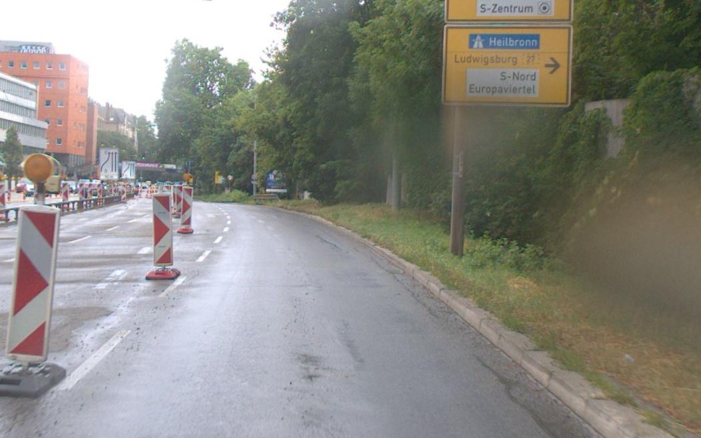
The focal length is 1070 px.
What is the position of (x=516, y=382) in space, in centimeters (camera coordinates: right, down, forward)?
(127, 119, 830)

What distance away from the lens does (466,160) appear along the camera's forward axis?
30.4 metres

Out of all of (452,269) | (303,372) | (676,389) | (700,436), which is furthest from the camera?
(452,269)

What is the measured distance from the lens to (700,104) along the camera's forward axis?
17675 millimetres

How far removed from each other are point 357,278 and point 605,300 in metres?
4.64

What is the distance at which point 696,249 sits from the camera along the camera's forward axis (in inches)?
590

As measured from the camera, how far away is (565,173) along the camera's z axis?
24.1 m

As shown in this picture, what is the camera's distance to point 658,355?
8986 millimetres

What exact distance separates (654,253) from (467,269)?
2.70 m

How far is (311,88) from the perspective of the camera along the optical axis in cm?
5360

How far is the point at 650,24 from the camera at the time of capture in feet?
85.7

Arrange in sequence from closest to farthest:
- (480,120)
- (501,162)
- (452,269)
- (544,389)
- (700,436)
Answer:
(700,436), (544,389), (452,269), (501,162), (480,120)

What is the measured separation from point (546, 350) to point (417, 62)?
2258 centimetres

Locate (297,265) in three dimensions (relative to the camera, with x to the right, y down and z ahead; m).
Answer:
(-0.93, 0.78, 18.80)

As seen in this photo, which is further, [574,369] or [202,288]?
[202,288]

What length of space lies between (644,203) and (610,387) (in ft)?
32.0

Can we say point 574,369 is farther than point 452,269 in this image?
No

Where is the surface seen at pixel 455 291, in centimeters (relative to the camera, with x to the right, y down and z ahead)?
(134, 88, 1387)

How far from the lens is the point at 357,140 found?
154 ft

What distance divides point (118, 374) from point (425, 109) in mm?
23031

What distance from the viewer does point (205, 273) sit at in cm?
1699

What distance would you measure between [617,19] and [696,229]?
15.2 metres

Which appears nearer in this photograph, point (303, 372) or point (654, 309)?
point (303, 372)
